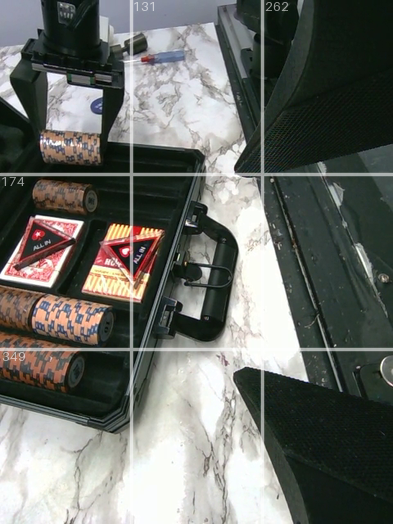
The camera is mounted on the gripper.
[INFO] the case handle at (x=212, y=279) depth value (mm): 335
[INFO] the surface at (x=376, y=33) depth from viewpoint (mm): 60
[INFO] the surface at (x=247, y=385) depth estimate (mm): 132
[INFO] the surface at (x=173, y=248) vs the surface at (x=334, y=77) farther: surface at (x=173, y=248)
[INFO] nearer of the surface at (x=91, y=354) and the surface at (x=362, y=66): surface at (x=362, y=66)
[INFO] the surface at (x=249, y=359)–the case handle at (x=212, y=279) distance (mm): 87
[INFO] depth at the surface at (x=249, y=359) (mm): 310
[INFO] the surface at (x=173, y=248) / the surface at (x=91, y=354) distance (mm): 127
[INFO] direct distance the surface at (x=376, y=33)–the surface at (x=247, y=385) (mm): 119
